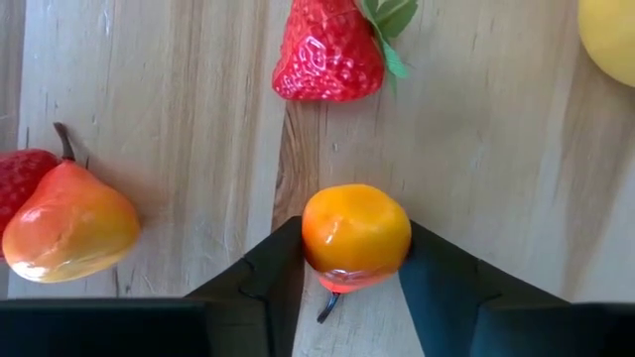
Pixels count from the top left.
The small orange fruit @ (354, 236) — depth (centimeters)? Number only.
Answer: 8.3
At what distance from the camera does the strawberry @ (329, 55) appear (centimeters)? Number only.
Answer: 7.4
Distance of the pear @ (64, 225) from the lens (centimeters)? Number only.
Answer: 8.0
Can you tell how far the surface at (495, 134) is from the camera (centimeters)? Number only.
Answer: 10.5
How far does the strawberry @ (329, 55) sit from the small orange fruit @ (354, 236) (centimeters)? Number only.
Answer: 4.5
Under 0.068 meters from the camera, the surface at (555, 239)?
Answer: no
